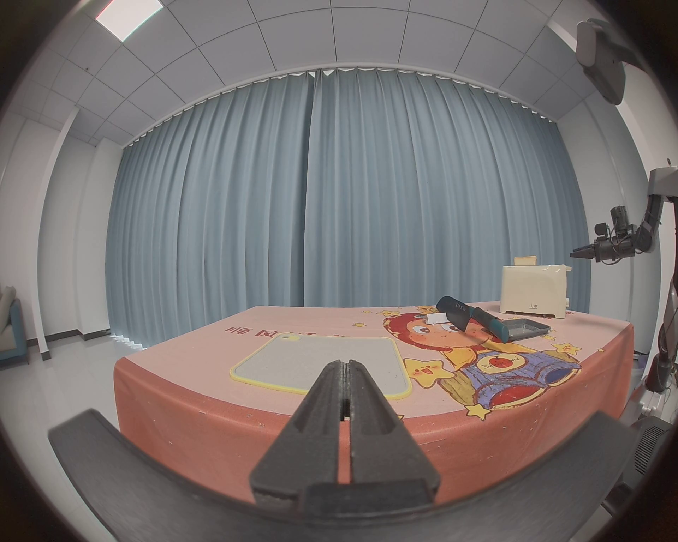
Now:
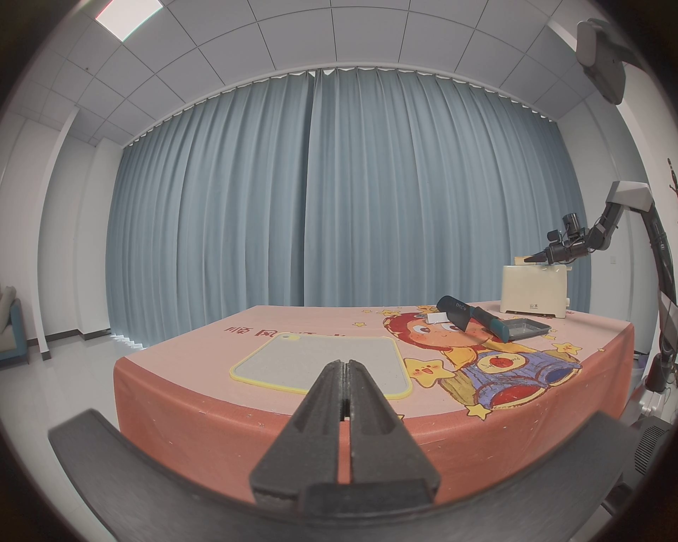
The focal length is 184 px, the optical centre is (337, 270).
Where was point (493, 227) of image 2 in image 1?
[492, 228]
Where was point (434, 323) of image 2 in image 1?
[434, 323]
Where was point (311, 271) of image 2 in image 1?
[311, 272]
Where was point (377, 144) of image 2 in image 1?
[377, 144]
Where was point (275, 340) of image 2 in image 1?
[275, 340]
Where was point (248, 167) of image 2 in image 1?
[248, 168]
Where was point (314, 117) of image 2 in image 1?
[314, 118]
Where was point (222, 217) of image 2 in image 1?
[222, 218]
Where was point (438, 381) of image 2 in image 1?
[437, 381]
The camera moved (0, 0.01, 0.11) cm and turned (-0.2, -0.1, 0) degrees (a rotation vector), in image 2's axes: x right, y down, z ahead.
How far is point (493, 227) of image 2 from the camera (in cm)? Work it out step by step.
In image 1: (492, 228)
Lens distortion: too large to triangulate
Estimated depth ≈ 112.4 cm
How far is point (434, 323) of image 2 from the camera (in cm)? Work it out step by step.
In image 1: (434, 323)
Lens distortion: too large to triangulate
Estimated depth ≈ 44.7 cm
